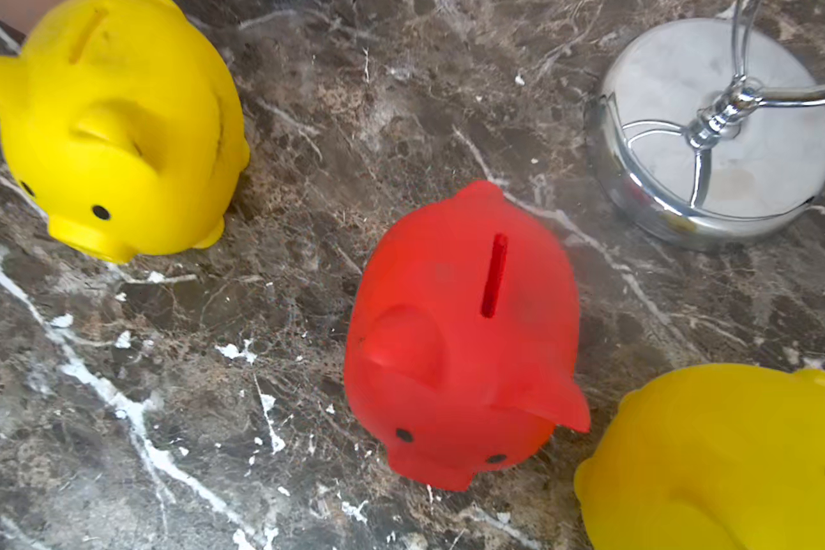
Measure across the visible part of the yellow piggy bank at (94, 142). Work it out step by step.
Real span ≈ 10.7 cm
Edge pixels: (25, 190), (221, 58)
Span in the image = sqrt((221 - 25)^2 + (190 - 58)^2) = 236 px
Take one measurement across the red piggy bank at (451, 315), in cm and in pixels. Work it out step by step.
Real span ≈ 10.2 cm
Edge pixels: (404, 217), (520, 461)
Span in the image = sqrt((520 - 404)^2 + (461 - 217)^2) = 270 px
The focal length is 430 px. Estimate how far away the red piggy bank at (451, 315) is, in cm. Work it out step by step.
Distance = focal length * real span / span in the image = 430 * 10.2 / 270 = 16.2 cm
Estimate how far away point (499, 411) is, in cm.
15.0
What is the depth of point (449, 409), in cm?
15.1
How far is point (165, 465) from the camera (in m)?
0.24
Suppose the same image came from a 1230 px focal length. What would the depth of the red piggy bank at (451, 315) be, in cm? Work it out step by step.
Distance = focal length * real span / span in the image = 1230 * 10.2 / 270 = 46.5 cm
